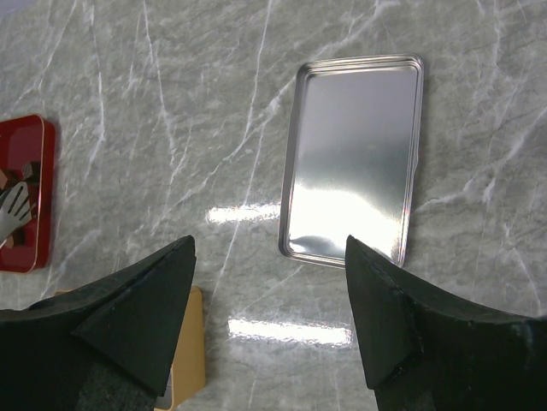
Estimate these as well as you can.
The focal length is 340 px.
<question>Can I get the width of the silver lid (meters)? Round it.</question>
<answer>Around 0.12 m, I'd say.</answer>
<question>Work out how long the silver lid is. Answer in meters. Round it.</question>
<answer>Around 0.20 m long.</answer>
